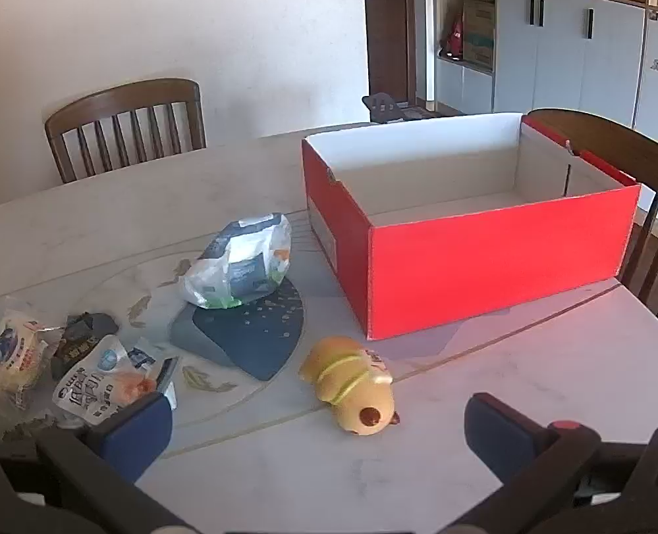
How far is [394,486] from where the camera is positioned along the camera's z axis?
0.303 metres

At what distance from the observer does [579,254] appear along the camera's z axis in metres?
0.415

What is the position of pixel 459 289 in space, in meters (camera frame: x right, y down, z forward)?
(0.110, 0.019, 0.406)

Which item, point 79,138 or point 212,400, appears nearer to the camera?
point 212,400

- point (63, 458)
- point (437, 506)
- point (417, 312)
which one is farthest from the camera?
point (417, 312)

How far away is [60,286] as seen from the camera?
0.577 metres

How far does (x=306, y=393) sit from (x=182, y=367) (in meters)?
0.122

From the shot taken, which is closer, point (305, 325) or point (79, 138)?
point (305, 325)

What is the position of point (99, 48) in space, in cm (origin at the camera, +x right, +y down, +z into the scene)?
(-64.6, -62.2, 118.2)

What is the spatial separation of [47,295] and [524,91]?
1.972m

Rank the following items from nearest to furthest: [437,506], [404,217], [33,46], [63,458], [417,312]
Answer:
1. [63,458]
2. [437,506]
3. [417,312]
4. [404,217]
5. [33,46]

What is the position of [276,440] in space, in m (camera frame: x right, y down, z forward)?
(-0.039, 0.128, 0.348)

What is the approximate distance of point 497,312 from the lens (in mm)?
424

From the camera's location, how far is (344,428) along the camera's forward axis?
0.336 metres

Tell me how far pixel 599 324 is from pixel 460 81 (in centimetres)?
204.0

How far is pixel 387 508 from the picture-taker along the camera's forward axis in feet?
0.954

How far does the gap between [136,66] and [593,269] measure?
1.307 metres

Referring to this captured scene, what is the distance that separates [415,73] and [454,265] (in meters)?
2.256

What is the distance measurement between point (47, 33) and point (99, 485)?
4.671 ft

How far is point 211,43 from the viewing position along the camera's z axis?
134.6cm

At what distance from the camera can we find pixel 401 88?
99.11 inches

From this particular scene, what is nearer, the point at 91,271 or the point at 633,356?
the point at 633,356

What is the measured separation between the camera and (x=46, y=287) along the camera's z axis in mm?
584
